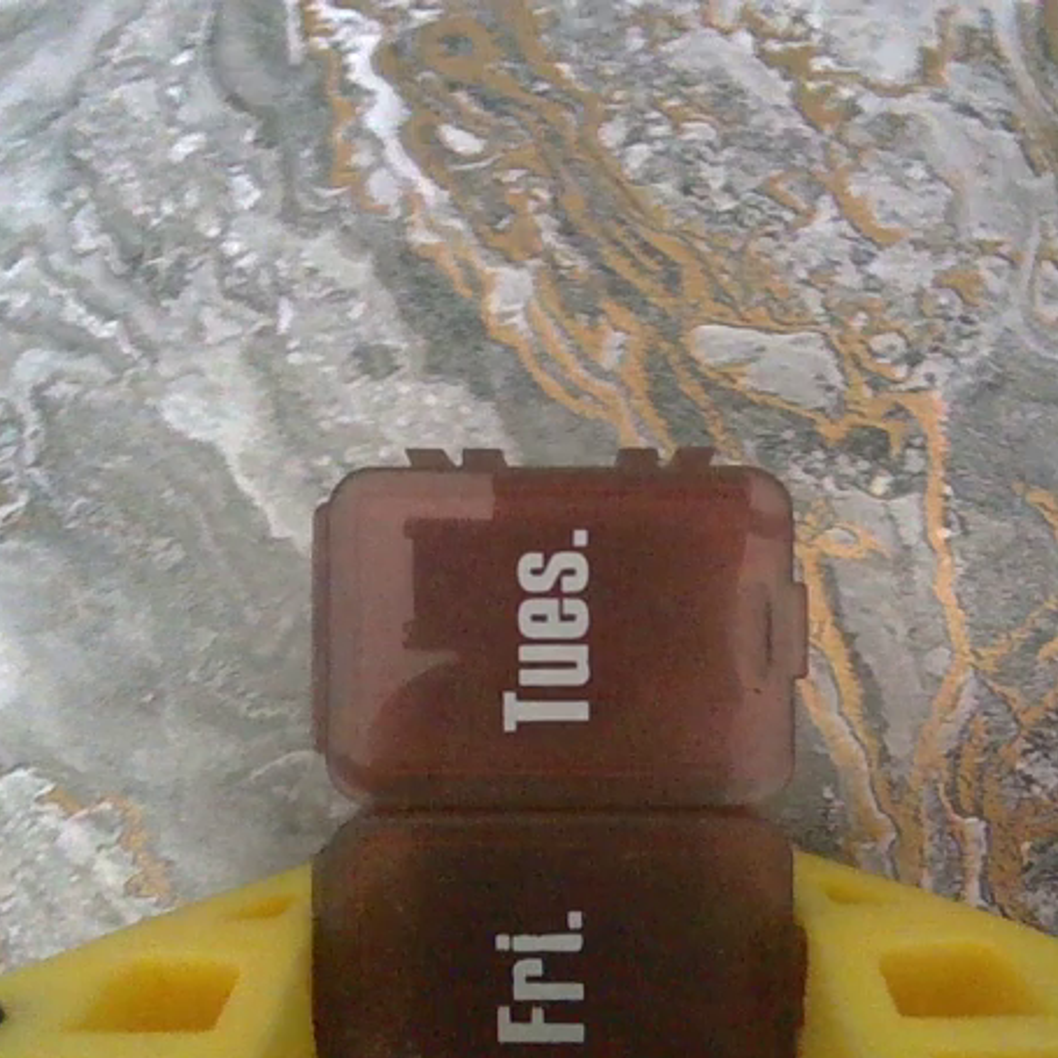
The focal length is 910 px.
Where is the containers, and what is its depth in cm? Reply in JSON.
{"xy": [554, 675], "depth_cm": 7.4}
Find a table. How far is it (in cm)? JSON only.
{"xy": [77, 349], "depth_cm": 9.9}
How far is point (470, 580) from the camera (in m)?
0.074
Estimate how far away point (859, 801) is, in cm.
9.6
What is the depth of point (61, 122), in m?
0.099
